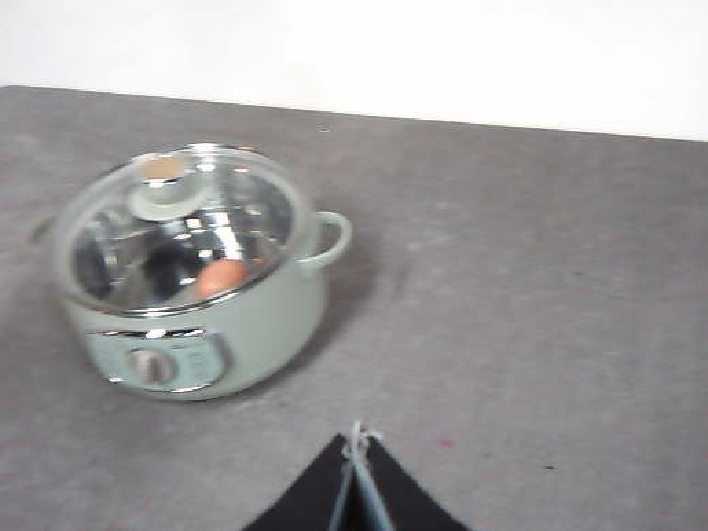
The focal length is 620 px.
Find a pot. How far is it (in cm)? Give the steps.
Pixel: (259, 330)
Edges: (78, 334), (312, 206)
Apparent span = sqrt((312 - 78)^2 + (334 - 206)^2) = 267 px
Actual span ≈ 23.0 cm
Distance from the camera = focal length * actual span / apparent span = 620 * 23.0 / 267 = 53.4 cm
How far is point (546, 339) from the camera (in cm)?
60.8
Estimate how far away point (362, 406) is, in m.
0.575
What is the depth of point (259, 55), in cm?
89.3
